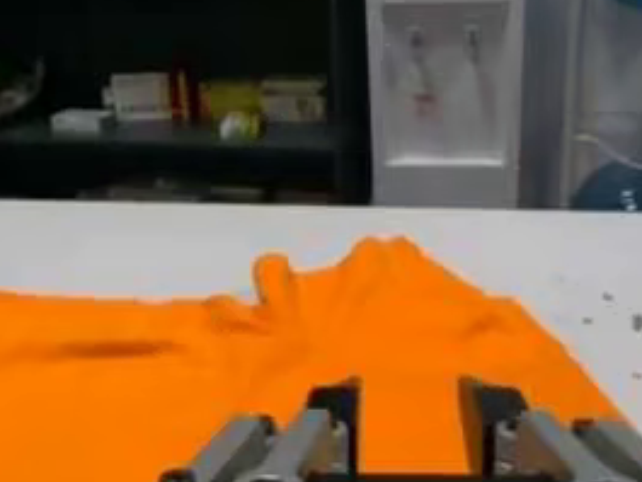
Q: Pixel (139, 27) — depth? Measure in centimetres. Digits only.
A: 196.0
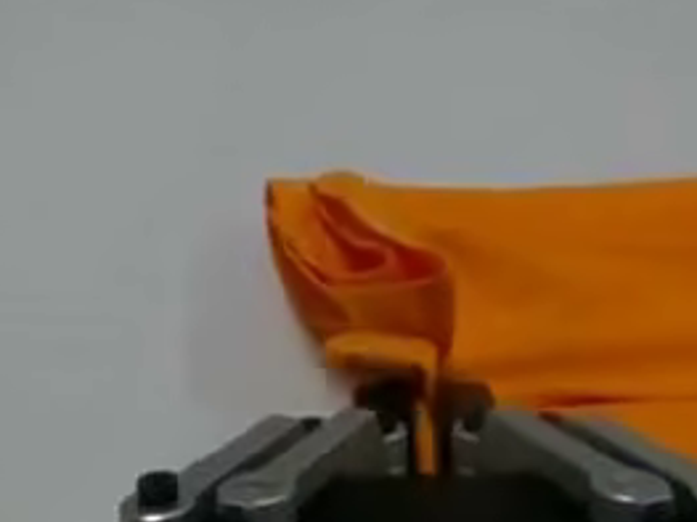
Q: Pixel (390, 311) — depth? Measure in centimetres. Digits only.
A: 25.5
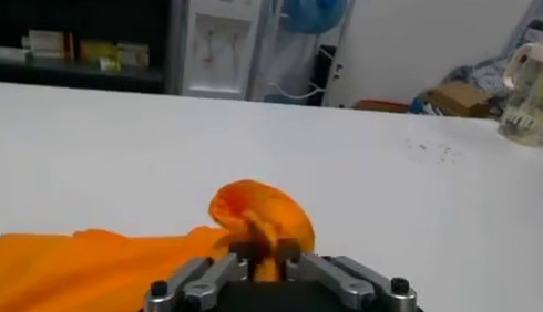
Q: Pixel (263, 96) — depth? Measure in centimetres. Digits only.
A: 195.5
